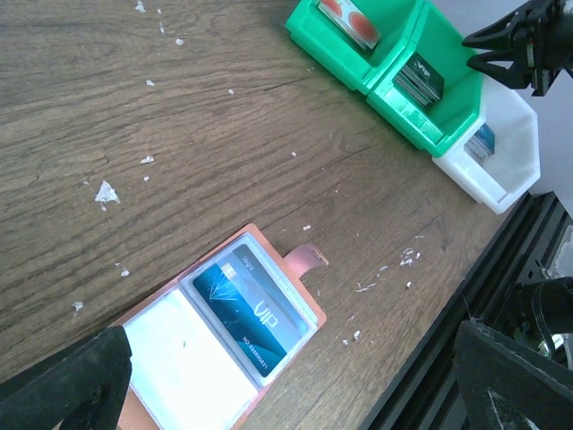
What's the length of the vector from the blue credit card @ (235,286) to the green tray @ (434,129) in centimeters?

around 31.2 centimetres

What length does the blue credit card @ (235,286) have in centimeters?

around 8.6 centimetres

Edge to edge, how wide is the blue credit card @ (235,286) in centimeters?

around 5.2 centimetres

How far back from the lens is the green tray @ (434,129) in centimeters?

around 42.2 centimetres

